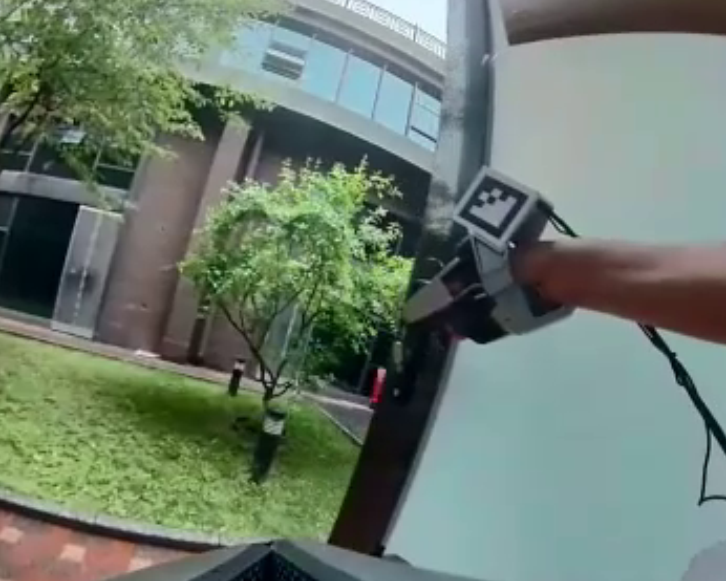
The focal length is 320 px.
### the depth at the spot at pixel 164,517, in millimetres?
about 1049 millimetres

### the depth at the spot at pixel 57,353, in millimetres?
about 2848 millimetres

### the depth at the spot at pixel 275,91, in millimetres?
about 6202 millimetres

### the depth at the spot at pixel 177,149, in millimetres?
about 5552 millimetres

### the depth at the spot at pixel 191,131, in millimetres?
about 2619 millimetres

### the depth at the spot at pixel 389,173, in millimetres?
about 7654 millimetres

